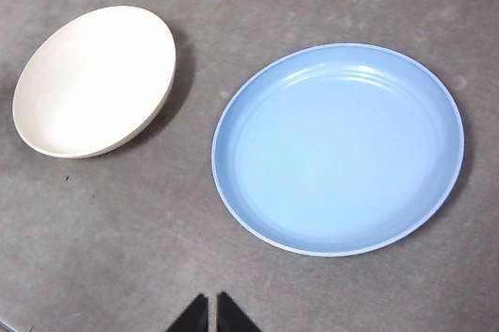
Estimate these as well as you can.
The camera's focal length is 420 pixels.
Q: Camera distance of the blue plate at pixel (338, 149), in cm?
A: 37 centimeters
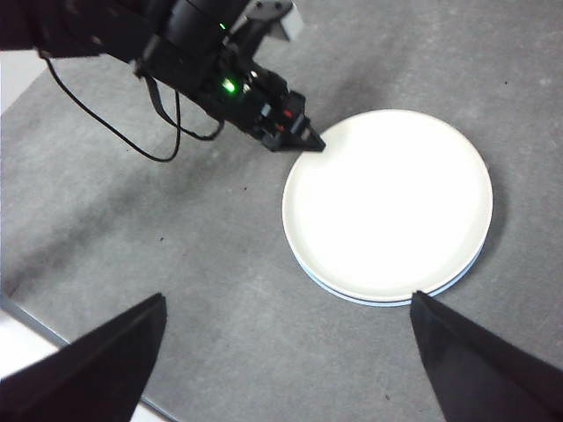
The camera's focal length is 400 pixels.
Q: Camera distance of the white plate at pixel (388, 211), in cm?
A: 42 centimeters
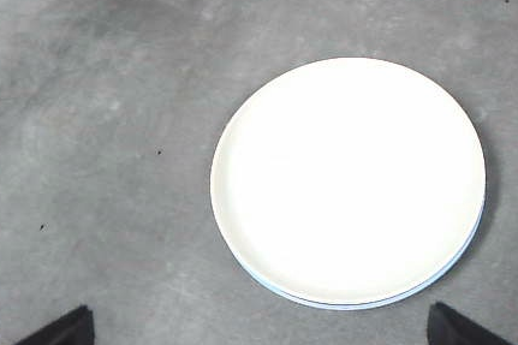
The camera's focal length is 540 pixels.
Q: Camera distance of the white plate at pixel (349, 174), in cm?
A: 44 centimeters
